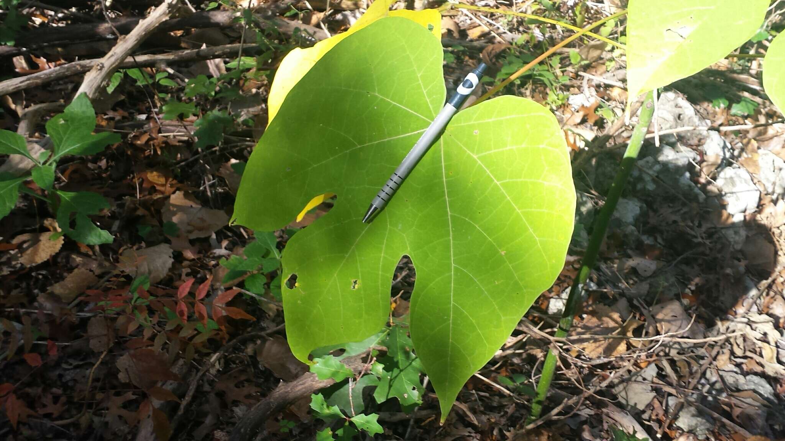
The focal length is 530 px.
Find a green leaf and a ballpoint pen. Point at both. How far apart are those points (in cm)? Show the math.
Green leaf: at (432, 218), depth ≈ 36.8 cm
Ballpoint pen: at (424, 144), depth ≈ 36.4 cm
Offset across the image ≈ 5.1 cm
Depth offset = 36.8 - 36.4 = 0.4 cm
Distance = √(offset across the image² + depth offset²) = √(5.1² + 0.4²) = 5.1 cm
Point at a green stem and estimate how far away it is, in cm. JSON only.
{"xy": [593, 252], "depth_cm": 49.8}
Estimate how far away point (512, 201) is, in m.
0.352
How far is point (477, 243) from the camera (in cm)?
35.9
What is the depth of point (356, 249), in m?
0.370
